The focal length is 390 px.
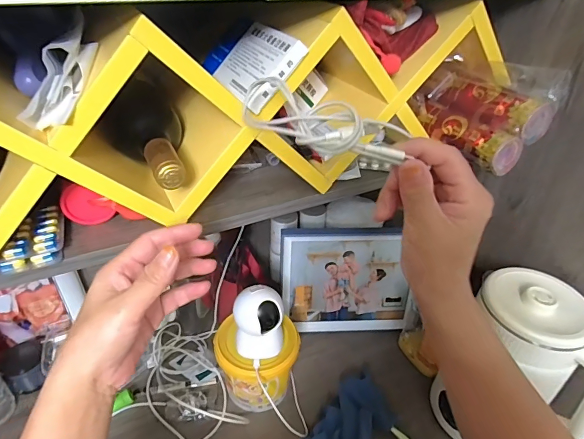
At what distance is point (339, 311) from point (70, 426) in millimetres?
589

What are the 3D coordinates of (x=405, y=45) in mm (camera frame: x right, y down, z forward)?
(135, -206, 471)

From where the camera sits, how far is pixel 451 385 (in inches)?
12.95

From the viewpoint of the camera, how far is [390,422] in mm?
612

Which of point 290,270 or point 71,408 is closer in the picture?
point 71,408

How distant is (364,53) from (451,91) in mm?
173

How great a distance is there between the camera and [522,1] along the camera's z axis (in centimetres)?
51.5

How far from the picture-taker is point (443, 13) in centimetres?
46.4

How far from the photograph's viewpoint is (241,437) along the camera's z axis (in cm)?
60.4

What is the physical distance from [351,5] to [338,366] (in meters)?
0.603

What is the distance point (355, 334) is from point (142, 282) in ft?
1.955

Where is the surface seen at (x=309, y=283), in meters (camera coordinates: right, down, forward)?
(0.034, 0.126, 0.750)

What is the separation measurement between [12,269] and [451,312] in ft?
1.298

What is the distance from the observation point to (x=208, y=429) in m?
0.614

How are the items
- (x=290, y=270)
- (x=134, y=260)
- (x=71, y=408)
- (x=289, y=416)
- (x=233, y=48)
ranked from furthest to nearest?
1. (x=290, y=270)
2. (x=289, y=416)
3. (x=233, y=48)
4. (x=134, y=260)
5. (x=71, y=408)

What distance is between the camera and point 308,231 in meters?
0.704

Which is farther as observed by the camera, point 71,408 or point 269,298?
point 269,298

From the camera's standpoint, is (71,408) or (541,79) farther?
(541,79)

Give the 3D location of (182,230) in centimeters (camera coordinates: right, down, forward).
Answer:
(-9.2, 1.0, 32.2)

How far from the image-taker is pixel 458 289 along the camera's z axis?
296 mm

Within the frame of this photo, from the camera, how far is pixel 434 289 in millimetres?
287

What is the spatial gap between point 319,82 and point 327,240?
11.34 inches

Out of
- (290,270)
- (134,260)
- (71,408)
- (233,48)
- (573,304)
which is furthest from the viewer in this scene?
(290,270)
